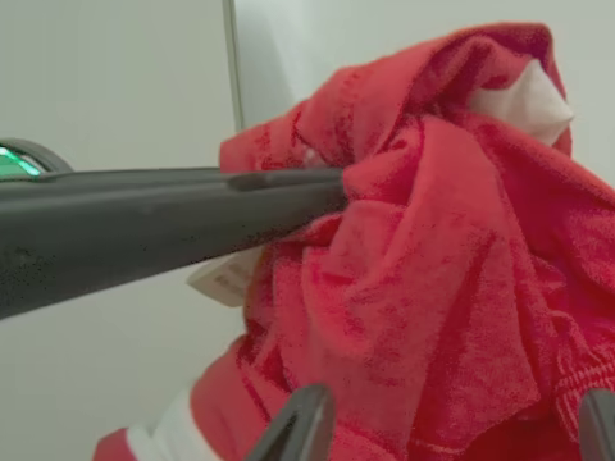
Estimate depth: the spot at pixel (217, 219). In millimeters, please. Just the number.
140

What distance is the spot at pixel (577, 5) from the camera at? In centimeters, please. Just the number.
67.7

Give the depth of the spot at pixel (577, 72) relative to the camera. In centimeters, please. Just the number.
68.3

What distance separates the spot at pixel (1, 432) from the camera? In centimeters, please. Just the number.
75.4

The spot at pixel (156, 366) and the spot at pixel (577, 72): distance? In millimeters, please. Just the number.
628

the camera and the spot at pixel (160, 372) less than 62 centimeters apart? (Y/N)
N

